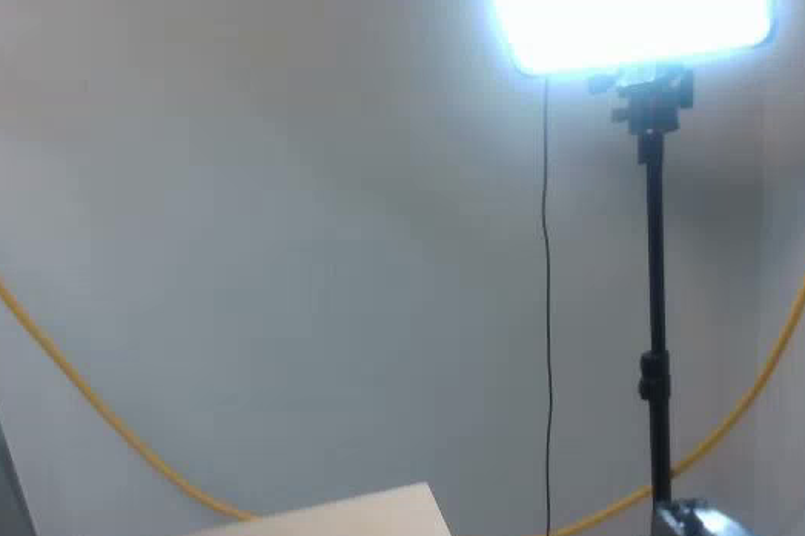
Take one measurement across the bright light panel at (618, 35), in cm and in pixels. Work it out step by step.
Physical size ≈ 24.3 cm
Endpoints: (501, 35), (767, 35)
Apparent size = 767 - 501 = 266 px
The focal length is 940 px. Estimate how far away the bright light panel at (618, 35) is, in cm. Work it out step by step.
Depth = focal length × physical size / apparent size = 940 × 24.3 / 266 = 85.9 cm
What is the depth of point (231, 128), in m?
1.198
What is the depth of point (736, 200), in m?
1.362
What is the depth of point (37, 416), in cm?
126.7
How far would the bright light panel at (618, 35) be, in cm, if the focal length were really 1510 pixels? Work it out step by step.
Depth = focal length × physical size / apparent size = 1510 × 24.3 / 266 = 137.9 cm
